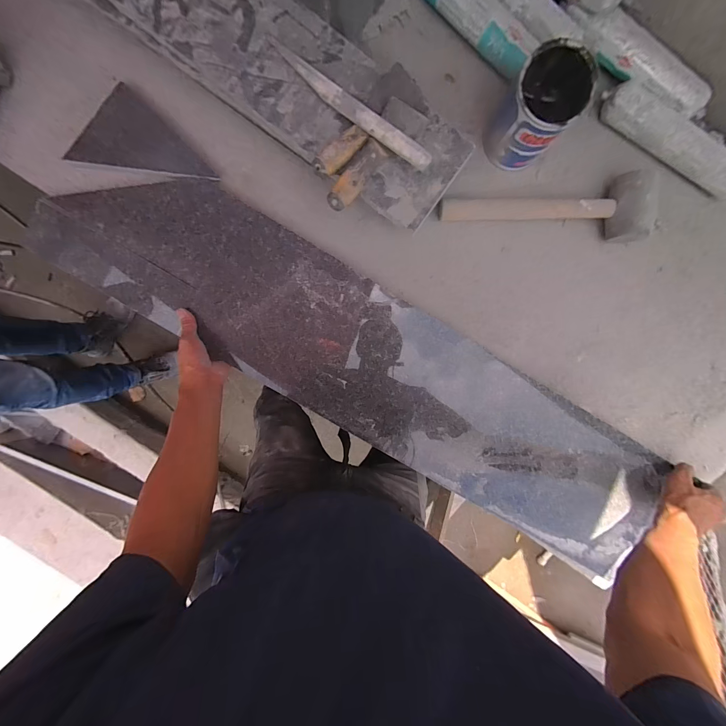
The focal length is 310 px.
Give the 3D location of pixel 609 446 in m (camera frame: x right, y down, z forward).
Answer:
(0.456, 0.154, 0.572)

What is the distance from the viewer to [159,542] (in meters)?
0.338

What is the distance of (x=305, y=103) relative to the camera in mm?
438

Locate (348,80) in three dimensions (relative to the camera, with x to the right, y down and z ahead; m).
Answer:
(-0.021, -0.393, 0.430)

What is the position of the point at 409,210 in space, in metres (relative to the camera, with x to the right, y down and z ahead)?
(0.069, -0.227, 0.459)

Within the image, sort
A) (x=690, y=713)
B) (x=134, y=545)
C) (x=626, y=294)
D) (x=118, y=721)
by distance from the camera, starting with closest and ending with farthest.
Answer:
(x=118, y=721) → (x=690, y=713) → (x=134, y=545) → (x=626, y=294)

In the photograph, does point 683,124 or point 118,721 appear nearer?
point 118,721

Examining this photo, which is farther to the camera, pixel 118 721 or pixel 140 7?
pixel 140 7

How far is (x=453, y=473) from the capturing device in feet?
1.930

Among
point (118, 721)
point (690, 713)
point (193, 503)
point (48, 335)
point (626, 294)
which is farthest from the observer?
point (48, 335)

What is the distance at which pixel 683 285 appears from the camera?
552 mm

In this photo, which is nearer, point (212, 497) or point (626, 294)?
point (212, 497)

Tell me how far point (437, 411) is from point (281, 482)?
0.313 m

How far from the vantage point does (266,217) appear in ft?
1.711

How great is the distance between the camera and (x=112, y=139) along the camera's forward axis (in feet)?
1.689

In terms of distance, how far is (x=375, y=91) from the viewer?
42.8 cm

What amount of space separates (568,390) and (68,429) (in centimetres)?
176.1

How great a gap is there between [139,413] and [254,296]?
1195 mm

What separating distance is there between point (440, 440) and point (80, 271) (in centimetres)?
71.1

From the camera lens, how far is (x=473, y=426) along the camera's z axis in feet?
1.875

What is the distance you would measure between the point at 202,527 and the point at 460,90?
2.465ft

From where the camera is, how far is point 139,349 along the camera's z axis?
140.5 centimetres

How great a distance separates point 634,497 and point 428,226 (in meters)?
0.642
